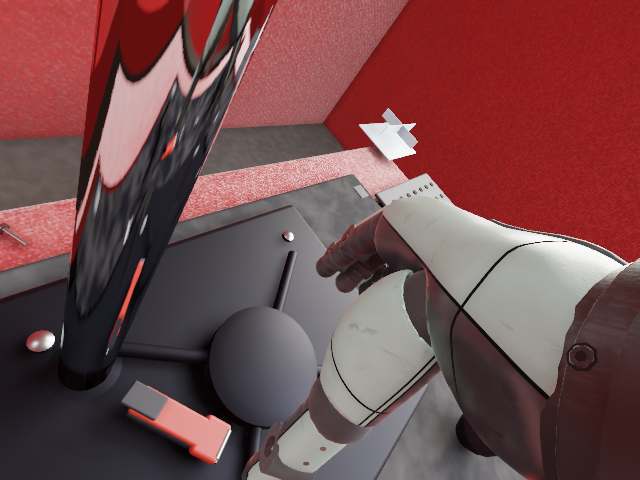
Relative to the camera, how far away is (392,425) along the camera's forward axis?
0.468 metres

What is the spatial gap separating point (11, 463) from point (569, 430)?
14.81 inches

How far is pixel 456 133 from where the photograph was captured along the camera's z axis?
199.8 centimetres

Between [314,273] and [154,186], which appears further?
[314,273]

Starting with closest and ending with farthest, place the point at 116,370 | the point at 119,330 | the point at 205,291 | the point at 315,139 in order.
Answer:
the point at 119,330, the point at 116,370, the point at 205,291, the point at 315,139

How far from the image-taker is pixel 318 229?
25.76 inches

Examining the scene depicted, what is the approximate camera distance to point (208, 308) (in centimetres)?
41.6

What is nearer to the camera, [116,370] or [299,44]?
[116,370]

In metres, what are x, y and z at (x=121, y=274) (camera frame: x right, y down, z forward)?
(-0.097, 0.017, 0.164)

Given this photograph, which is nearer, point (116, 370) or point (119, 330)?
point (119, 330)

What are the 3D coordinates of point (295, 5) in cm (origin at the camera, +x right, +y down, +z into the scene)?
(-10.7, -102.4, 145.6)

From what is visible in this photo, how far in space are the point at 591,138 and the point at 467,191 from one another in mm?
629

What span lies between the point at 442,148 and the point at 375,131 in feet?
3.824

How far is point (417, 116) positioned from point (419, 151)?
0.707 ft

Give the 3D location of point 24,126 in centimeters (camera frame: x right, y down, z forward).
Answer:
(-102.1, -39.2, 115.2)

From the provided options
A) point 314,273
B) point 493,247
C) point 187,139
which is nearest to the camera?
point 493,247

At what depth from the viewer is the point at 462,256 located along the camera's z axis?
0.250 feet

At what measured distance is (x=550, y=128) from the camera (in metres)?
1.724

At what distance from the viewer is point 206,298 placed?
0.422m

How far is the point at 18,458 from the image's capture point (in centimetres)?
26.2

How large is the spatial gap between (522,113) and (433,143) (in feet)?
1.606

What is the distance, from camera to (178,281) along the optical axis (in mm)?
414

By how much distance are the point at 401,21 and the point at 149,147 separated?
234.6cm
